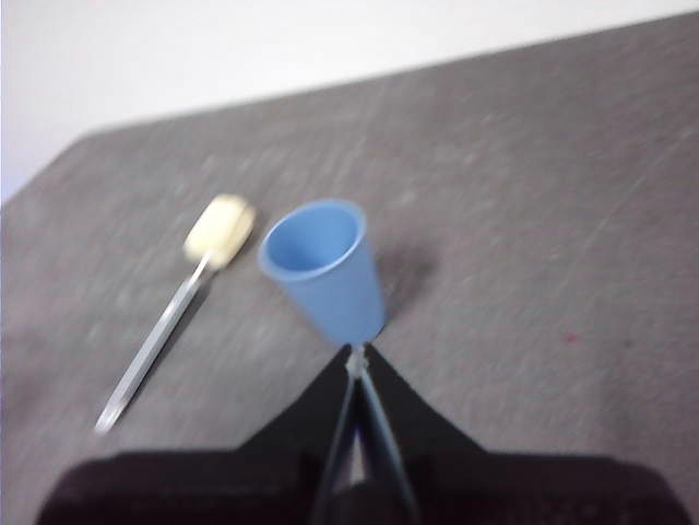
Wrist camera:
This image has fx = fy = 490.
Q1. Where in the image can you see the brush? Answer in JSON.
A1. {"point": [180, 301]}

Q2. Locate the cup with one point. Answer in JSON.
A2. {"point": [326, 270]}

